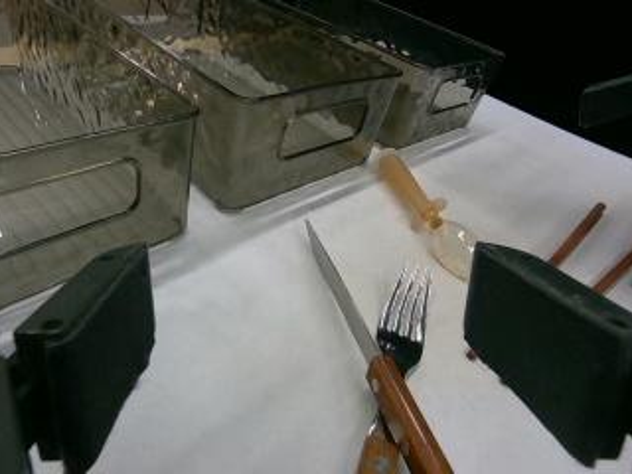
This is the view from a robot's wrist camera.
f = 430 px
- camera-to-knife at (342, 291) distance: 22.6 centimeters
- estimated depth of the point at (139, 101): 22.9 centimeters
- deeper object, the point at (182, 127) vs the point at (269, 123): the point at (269, 123)
